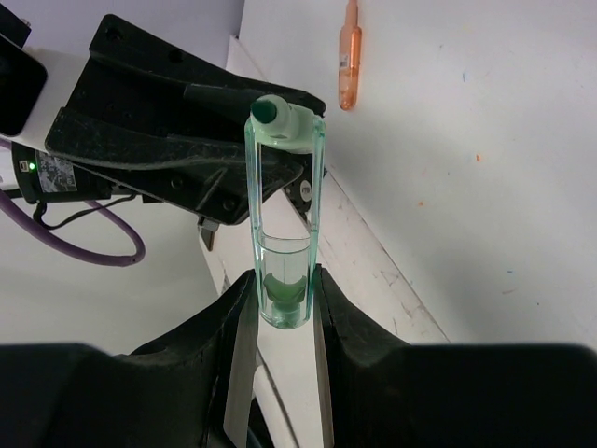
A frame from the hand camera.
Question: In this image, which is closer: the orange pen at pixel (x=348, y=56) or the point at (x=99, y=225)?
Answer: Between the orange pen at pixel (x=348, y=56) and the point at (x=99, y=225), the one more in the foreground is the orange pen at pixel (x=348, y=56).

Question: Tell me if the point at (x=345, y=315) is nearer to the camera than 7.3 in.
Answer: yes

Question: The point at (x=281, y=41) and the point at (x=514, y=32): which one is nearer to the camera?
Answer: Of the point at (x=281, y=41) and the point at (x=514, y=32), the camera is closer to the point at (x=514, y=32).

Question: In three-dimensional space, how far apart are the orange pen at pixel (x=348, y=56) and the point at (x=533, y=79)?
Answer: The actual distance between the orange pen at pixel (x=348, y=56) and the point at (x=533, y=79) is close to 7.7 in.

Question: How far off is the point at (x=533, y=79) from whoever took this picture?
Answer: The z-distance from the camera to the point at (x=533, y=79) is 9.6 in.

